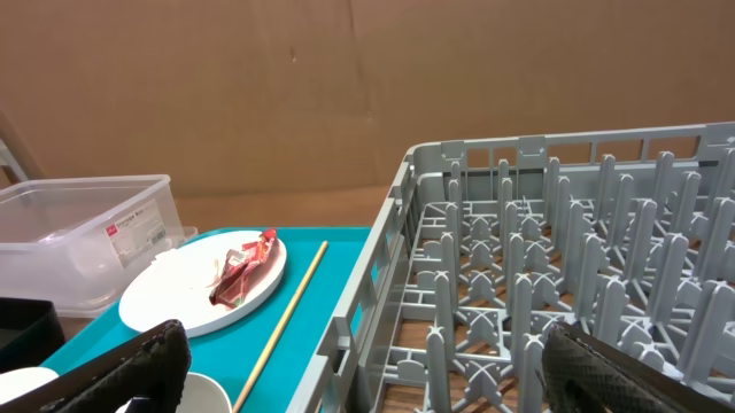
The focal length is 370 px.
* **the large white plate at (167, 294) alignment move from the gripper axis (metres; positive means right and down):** -0.23, 0.20
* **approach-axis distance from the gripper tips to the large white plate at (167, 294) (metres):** 0.27
